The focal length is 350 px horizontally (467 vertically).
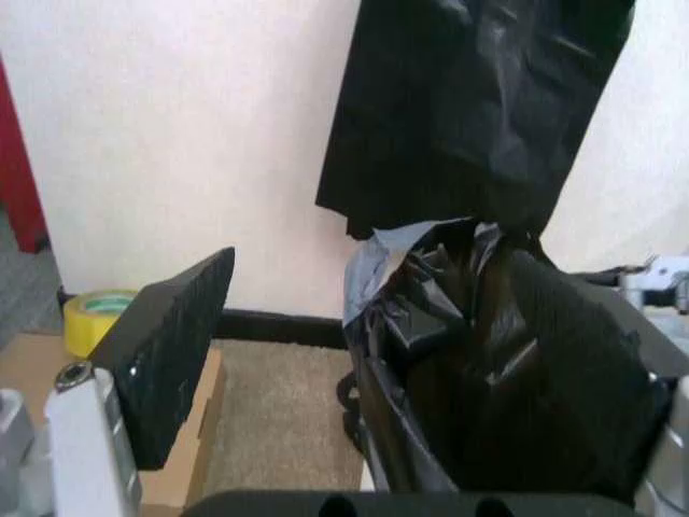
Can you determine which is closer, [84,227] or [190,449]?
[190,449]

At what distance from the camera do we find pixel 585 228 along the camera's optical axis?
1.961 feet

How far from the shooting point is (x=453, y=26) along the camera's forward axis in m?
0.394

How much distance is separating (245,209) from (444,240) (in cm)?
32.4

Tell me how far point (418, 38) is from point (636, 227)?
0.499 m

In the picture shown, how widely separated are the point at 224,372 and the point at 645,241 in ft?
2.477

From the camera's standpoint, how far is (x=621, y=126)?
524 millimetres

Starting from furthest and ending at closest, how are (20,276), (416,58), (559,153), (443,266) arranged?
(20,276), (559,153), (416,58), (443,266)

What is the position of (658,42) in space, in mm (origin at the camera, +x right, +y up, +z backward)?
(437, 227, -477)

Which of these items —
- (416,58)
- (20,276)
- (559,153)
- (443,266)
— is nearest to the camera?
(443,266)

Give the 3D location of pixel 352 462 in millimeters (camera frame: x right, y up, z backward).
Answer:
(17, -230, -531)

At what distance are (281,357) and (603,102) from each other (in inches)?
23.49

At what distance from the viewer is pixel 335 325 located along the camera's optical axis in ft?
2.134

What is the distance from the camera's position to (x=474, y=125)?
1.463 feet

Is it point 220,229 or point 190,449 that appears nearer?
point 190,449

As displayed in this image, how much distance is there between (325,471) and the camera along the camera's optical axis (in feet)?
1.688

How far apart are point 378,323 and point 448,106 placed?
238mm

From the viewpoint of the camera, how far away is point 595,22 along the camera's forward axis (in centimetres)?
41.0

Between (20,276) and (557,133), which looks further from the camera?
(20,276)

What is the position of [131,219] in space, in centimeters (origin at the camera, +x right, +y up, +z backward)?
(-32.2, 4.9, -53.2)

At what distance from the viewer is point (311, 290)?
613mm

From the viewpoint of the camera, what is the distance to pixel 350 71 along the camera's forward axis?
0.406 metres

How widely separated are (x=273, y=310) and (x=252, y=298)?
0.042 m
